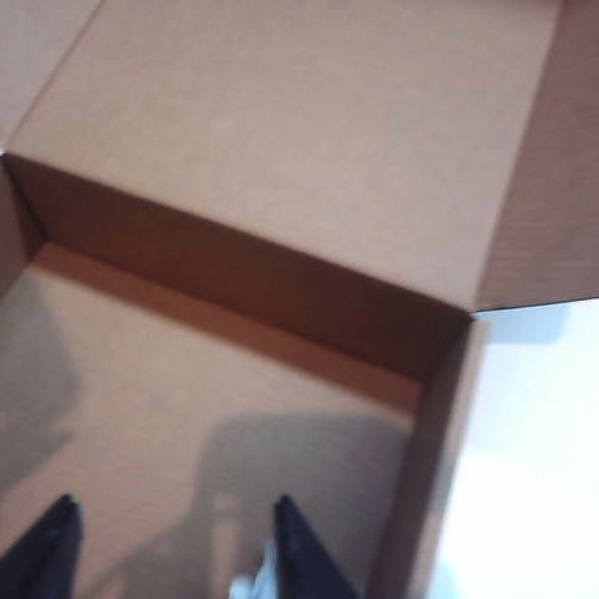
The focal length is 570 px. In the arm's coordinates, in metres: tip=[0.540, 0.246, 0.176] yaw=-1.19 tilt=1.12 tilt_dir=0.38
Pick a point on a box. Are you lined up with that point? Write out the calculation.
Box: pixel (179, 312)
Where the gripper would land if lowered straight down: (213, 594)
Offset right in the image ≈ -0.021 m
Offset up in the image ≈ 0.115 m
Image right, in the arm's axes = (cos(yaw), sin(yaw)) = (cos(-1.19), sin(-1.19)) = (0.372, -0.928)
Image up, in the arm's axes = (-sin(yaw), cos(yaw)) = (0.928, 0.372)
Move = offset right · image right + offset up · image up = -0.021 · (0.372, -0.928) + 0.115 · (0.928, 0.372) = (0.099, 0.062) m
Goal = tip + move = (0.540, 0.246) + (0.099, 0.062) = (0.639, 0.308) m
Length of the move = √(0.099² + 0.062²) = 0.117 m
Lined up (within 0.02 m)? 0.117 ≥ 0.02, so no
